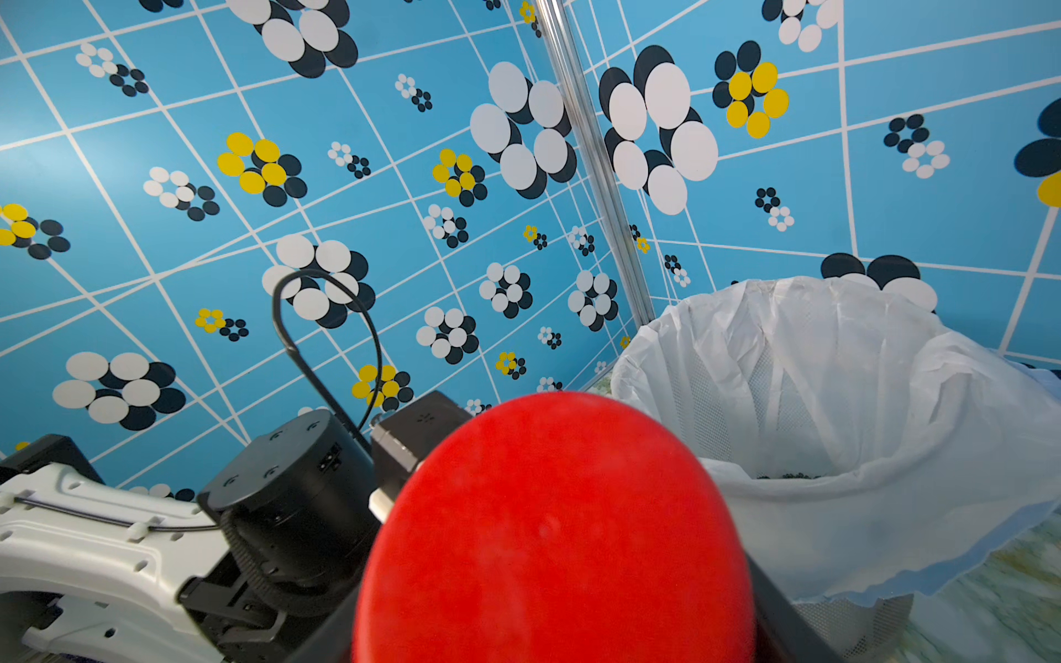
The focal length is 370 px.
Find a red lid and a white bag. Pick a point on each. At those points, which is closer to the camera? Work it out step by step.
Red lid: at (514, 558), depth: about 5.9 cm
White bag: at (808, 376), depth: about 37.6 cm
Comparison: 5.9 < 37.6
Closer: red lid
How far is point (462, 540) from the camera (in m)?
0.061
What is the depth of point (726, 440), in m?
0.453
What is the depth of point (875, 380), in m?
0.323
